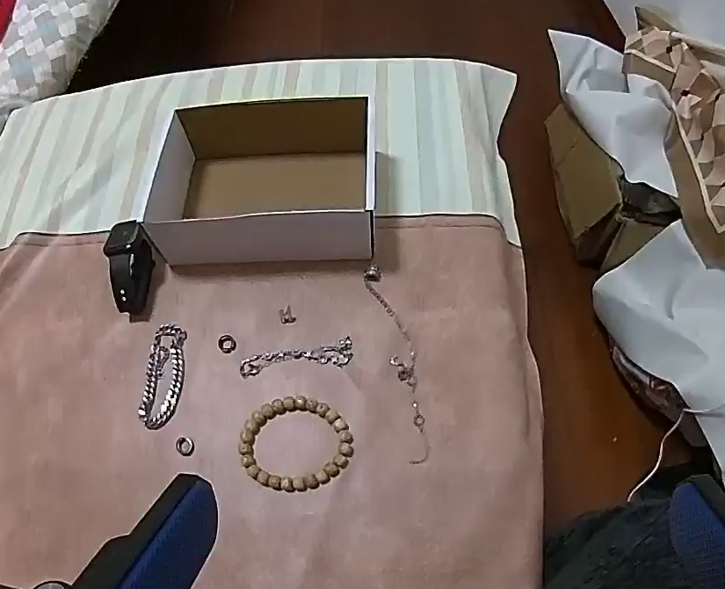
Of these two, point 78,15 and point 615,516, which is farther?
point 78,15

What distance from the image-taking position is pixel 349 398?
0.398 meters

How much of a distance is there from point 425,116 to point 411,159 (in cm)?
5.9

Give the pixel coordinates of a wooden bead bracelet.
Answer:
(296, 432)

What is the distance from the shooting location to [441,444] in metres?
0.380

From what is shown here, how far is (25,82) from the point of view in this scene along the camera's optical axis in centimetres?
58.5

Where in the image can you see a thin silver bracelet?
(299, 358)

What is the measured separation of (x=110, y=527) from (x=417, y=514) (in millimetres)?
238

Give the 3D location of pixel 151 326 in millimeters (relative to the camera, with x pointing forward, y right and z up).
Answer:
(430, -178, -25)

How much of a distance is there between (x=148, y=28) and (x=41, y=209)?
1.089 m

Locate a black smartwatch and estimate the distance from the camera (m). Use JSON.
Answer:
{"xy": [129, 272], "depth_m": 0.410}

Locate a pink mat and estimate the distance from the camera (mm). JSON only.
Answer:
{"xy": [53, 431], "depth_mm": 393}

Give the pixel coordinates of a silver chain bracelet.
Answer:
(163, 378)

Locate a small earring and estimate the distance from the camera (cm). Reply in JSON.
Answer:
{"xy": [287, 314], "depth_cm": 42.9}

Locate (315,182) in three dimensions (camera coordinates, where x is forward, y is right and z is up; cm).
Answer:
(48.2, -4.3, 10.1)

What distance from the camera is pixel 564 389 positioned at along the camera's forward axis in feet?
2.766

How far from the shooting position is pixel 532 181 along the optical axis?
103.2cm

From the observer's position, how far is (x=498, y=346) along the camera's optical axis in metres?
0.411

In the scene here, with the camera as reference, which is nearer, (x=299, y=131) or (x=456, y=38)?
(x=299, y=131)

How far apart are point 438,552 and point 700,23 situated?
1037 millimetres

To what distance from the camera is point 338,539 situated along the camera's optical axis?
353 mm

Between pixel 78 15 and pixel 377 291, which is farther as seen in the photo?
pixel 78 15

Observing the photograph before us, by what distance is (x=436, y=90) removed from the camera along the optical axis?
0.534 meters
